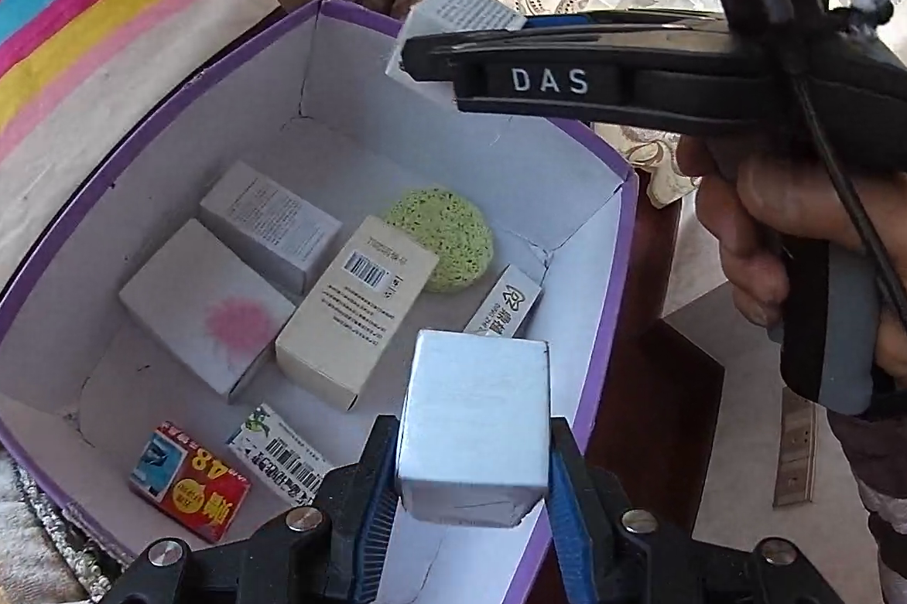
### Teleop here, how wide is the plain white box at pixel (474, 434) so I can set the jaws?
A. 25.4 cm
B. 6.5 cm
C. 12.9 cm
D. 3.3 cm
D. 3.3 cm

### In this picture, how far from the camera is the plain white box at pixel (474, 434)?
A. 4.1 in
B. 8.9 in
A. 4.1 in

